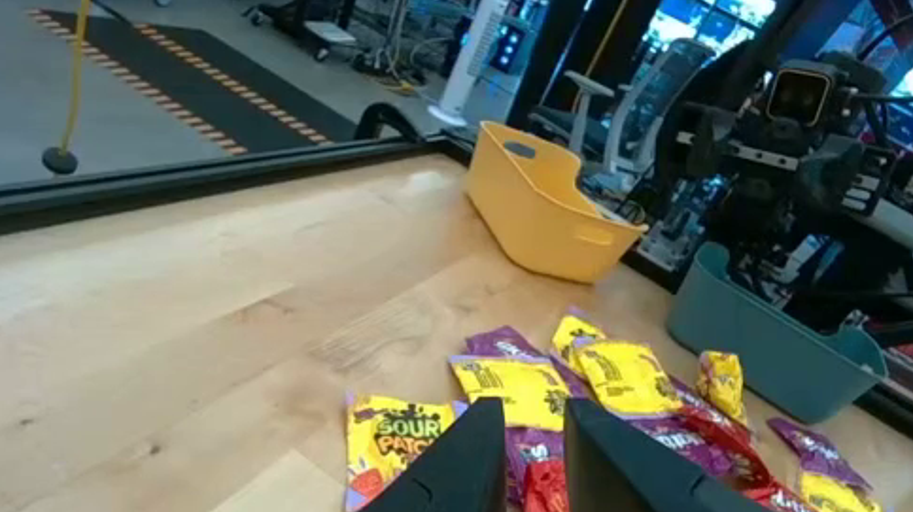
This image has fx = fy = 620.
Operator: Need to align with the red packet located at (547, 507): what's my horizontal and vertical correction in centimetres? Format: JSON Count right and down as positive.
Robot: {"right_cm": 2.4, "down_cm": 14.1}
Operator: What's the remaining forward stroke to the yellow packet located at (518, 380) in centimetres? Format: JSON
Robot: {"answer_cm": 27.2}
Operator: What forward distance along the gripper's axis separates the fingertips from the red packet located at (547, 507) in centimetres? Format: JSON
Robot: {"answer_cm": 16.8}
